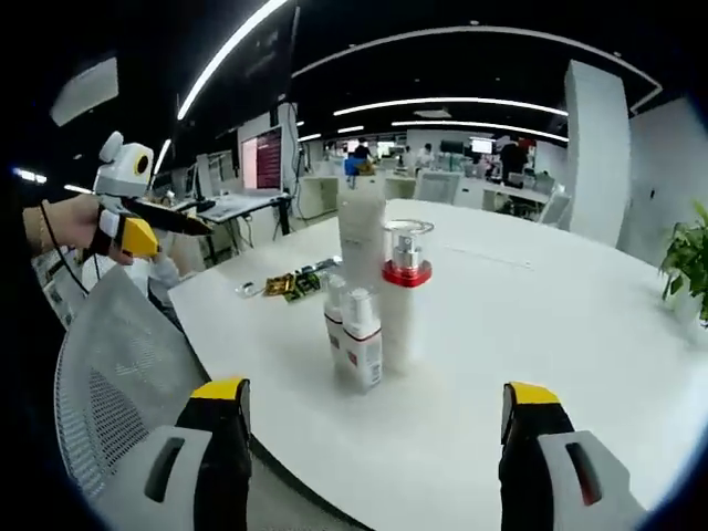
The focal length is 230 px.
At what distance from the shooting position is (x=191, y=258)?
142.3 centimetres

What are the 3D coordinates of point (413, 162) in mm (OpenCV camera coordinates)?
(1023, -2541, 4714)

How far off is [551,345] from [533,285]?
187 millimetres

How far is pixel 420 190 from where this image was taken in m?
1.796

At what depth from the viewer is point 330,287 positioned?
208mm

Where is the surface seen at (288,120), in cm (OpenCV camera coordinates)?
(-164.9, -323.7, 385.5)

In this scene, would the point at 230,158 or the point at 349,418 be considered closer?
the point at 349,418

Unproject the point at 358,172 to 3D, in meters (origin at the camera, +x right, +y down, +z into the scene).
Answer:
(-0.114, -1.392, 2.917)

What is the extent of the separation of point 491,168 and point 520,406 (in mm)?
4589

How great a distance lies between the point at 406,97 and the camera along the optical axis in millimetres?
3764

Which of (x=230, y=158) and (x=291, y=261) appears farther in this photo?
(x=230, y=158)

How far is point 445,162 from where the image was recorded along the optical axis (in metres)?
4.355

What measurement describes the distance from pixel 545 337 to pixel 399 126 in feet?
18.607

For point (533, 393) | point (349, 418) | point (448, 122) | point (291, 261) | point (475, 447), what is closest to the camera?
point (533, 393)

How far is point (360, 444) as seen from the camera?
17.8 cm

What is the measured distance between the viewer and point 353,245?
22.6cm

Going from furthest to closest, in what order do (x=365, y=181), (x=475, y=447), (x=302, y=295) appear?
(x=365, y=181), (x=302, y=295), (x=475, y=447)

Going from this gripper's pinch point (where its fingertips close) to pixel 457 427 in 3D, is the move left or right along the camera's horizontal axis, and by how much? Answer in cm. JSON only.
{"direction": "right", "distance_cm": 7.8}

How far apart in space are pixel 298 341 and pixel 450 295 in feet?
0.871

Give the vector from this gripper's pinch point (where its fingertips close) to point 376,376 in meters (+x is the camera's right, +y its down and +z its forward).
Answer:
(-0.001, 0.052, 0.104)

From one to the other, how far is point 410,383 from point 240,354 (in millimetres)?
233

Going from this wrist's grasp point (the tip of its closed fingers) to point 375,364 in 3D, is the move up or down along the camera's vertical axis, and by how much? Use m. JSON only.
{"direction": "down", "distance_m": 0.033}

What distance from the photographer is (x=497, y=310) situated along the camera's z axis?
0.346m

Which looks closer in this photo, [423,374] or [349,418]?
[349,418]

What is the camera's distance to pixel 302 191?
11.761 feet

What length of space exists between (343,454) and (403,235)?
207 millimetres

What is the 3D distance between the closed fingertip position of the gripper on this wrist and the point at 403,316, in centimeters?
8.5
